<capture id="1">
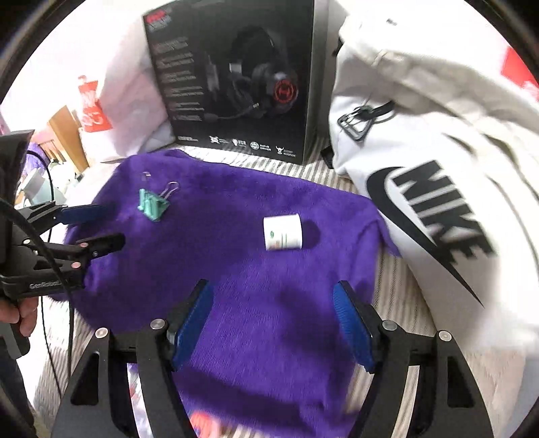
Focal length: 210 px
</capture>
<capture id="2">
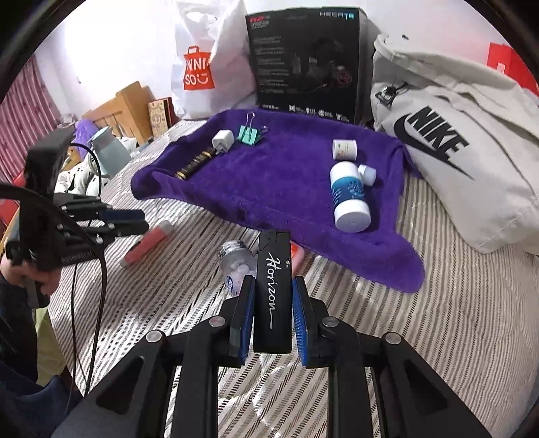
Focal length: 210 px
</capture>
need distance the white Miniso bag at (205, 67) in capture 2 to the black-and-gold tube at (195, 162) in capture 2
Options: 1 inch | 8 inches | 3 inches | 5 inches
8 inches
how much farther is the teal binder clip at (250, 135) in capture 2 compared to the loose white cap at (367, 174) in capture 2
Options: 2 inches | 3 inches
3 inches
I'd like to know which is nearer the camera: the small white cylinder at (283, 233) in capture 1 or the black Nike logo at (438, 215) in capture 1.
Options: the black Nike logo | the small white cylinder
the black Nike logo
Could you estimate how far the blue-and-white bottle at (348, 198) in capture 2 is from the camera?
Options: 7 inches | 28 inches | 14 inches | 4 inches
7 inches
